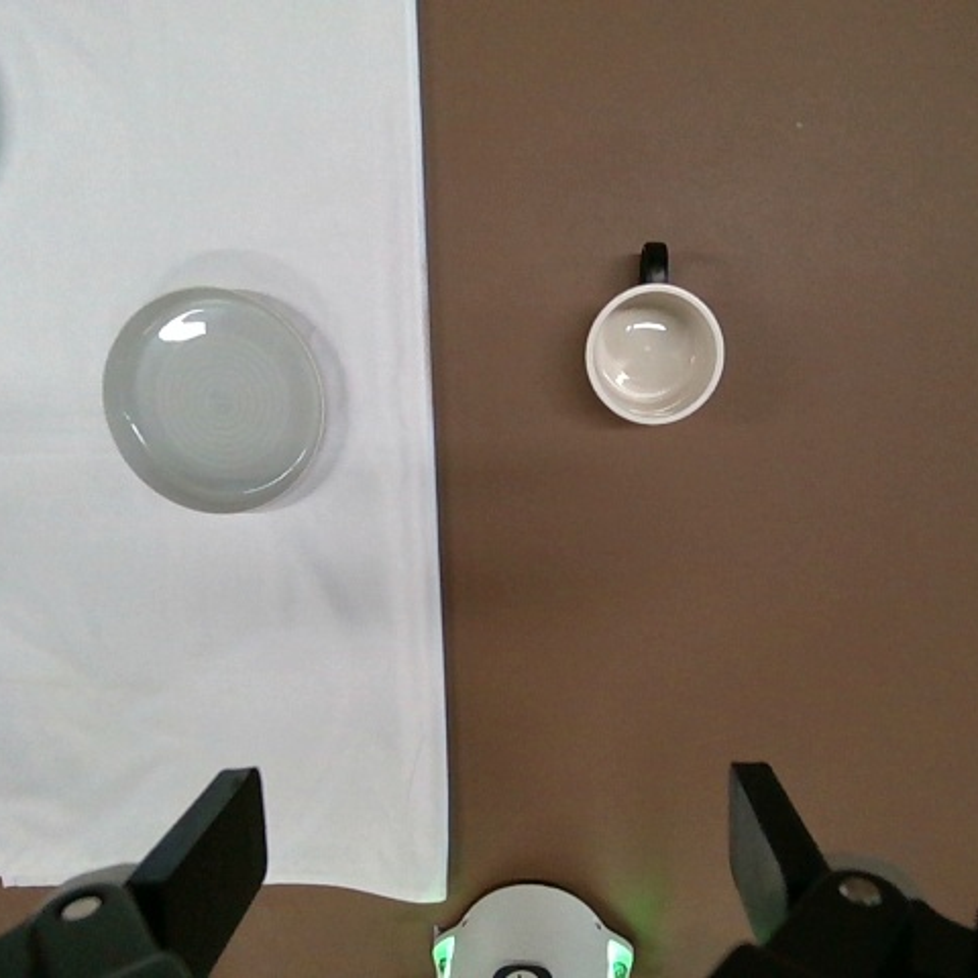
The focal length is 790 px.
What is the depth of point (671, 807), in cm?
70.3
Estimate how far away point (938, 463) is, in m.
0.629
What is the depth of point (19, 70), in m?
0.609
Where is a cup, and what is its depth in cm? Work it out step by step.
Location: (655, 351)
Edges: (615, 413), (693, 296)
Apparent size = sqrt((693 - 615)**2 + (413 - 296)**2) = 141 px
True size ~ 10.3 cm
Distance from the camera = focal length * true size / apparent size = 790 * 10.3 / 141 = 57.7 cm
